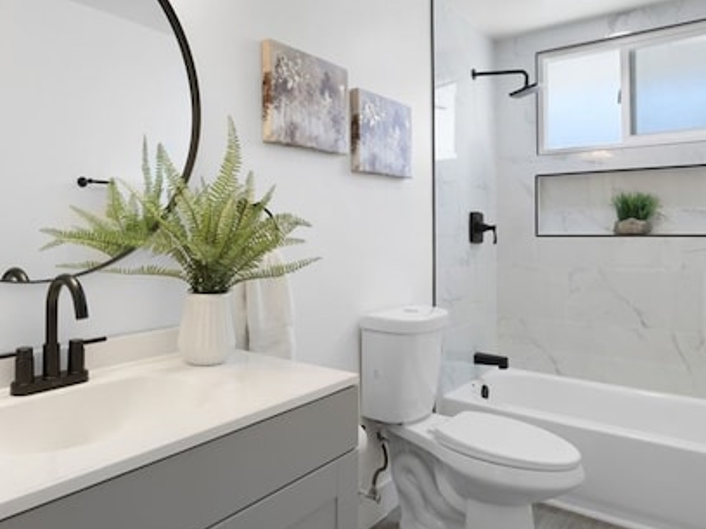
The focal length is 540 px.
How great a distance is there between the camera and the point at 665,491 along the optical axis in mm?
2322

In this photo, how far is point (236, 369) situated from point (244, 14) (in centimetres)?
107

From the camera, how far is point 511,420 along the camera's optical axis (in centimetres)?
216

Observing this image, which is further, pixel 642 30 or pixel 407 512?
pixel 642 30

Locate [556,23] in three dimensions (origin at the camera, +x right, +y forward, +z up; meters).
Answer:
(1.18, 3.24, 1.43)

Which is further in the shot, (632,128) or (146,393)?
(632,128)

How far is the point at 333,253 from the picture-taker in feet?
6.59

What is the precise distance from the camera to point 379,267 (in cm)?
230

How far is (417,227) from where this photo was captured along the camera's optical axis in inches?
103

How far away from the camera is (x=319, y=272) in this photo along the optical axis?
1.94 metres

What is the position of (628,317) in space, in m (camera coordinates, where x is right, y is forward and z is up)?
(1.48, 3.16, -0.27)

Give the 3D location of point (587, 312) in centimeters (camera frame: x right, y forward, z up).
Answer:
(131, 327, -26)

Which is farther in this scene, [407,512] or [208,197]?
[407,512]

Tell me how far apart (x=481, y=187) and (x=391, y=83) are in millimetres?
1187

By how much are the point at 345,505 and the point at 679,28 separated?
3.01 meters

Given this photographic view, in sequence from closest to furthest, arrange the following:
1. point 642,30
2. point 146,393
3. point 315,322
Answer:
point 146,393 → point 315,322 → point 642,30

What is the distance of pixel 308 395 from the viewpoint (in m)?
1.12

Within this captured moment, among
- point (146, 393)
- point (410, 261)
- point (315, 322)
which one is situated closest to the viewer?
point (146, 393)

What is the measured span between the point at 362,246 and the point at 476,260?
4.24ft

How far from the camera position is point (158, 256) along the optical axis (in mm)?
1407

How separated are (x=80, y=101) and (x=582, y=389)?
109 inches

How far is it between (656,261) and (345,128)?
6.58 ft

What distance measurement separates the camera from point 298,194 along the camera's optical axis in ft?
5.98
